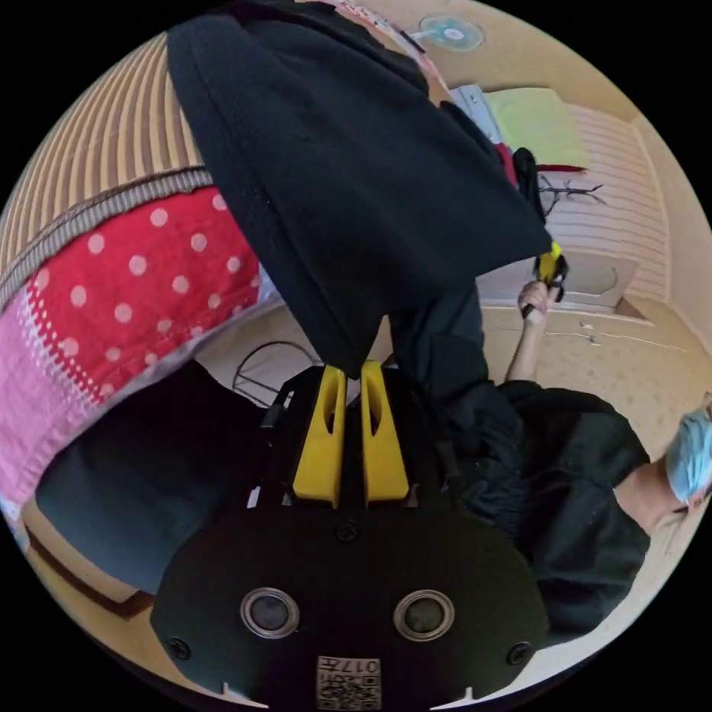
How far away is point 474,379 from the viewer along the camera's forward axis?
0.981 ft

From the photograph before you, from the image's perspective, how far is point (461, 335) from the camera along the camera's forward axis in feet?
1.075

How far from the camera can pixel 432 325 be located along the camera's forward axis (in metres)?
0.332

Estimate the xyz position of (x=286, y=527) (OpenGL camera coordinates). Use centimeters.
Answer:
(-1.8, -4.4, -4.3)

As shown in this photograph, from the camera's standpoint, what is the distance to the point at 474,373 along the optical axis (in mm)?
303

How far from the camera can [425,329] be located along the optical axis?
1.094 ft

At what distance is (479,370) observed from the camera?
30.7 cm

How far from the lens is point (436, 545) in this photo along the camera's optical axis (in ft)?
0.129

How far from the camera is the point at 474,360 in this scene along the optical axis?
0.312 m

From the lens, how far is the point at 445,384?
303mm

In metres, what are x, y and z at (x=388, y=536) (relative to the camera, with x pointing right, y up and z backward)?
(0.008, -0.045, -0.042)
